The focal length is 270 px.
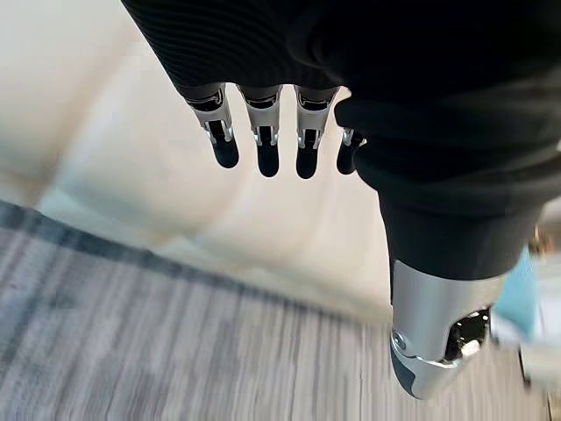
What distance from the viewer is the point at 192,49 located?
0.082m

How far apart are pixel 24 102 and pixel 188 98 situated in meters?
0.297

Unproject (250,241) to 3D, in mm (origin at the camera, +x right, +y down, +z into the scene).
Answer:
(-64, 27, 482)

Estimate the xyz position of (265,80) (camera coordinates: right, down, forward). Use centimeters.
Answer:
(-0.7, -4.9, 9.2)

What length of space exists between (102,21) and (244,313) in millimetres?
703

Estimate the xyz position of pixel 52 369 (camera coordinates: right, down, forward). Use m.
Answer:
(-0.423, 0.259, 0.494)

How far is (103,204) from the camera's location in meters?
0.390

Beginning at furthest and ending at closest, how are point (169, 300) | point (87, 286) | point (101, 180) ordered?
point (169, 300) → point (87, 286) → point (101, 180)

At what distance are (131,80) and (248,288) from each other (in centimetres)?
62.3

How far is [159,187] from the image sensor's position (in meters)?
0.373

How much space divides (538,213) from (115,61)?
1.334 ft

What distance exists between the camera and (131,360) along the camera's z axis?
0.584m

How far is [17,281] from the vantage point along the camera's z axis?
0.484 m

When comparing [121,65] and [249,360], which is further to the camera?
[249,360]

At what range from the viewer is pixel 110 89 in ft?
1.040

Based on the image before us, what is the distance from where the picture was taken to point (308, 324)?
98.6cm

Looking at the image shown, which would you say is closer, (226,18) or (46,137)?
(226,18)

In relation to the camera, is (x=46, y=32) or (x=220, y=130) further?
(x=46, y=32)

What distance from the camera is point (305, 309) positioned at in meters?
0.993

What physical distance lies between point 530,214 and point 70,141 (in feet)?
1.339

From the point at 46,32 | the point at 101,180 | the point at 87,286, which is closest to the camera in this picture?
the point at 46,32

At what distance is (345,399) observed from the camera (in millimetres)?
1055

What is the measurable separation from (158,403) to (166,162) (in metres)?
0.544
